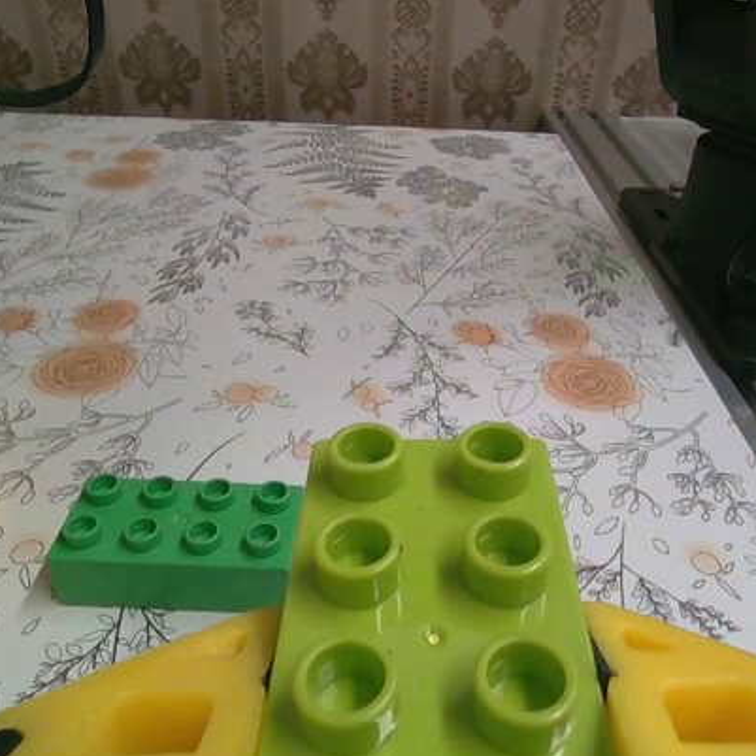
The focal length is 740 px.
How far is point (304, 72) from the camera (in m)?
0.62
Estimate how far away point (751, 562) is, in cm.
22.4
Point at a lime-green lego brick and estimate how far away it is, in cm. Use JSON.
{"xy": [436, 696], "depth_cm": 6.8}
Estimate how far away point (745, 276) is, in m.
0.34
